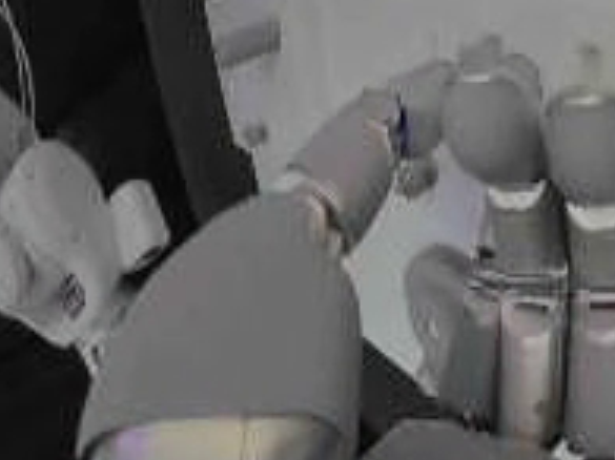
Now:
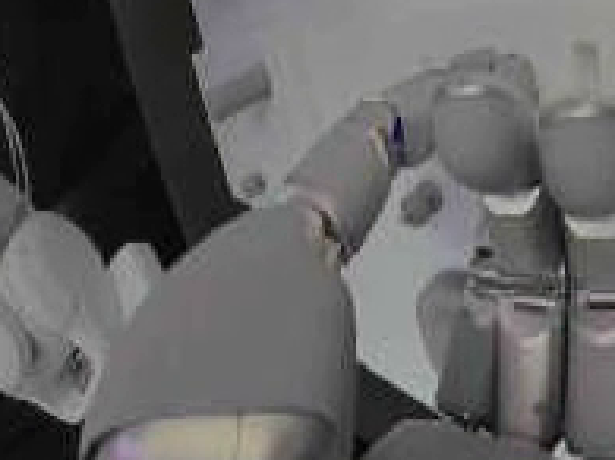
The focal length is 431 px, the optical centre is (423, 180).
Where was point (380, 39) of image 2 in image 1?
[392, 8]
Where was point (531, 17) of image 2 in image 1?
[541, 9]
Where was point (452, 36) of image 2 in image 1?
[463, 16]
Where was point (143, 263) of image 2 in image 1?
[142, 201]
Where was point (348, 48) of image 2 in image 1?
[360, 13]
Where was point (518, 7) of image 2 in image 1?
out of view
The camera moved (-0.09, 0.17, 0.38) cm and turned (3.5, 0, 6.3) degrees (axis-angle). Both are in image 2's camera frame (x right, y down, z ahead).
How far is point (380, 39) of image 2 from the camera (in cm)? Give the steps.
Match in image 1: (392, 8)
Lens distortion: too large to triangulate
Depth by eye ≈ 17.9 cm
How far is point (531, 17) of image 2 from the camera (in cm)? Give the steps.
Match in image 1: (541, 9)
Lens distortion: too large to triangulate
Depth by eye ≈ 12.9 cm
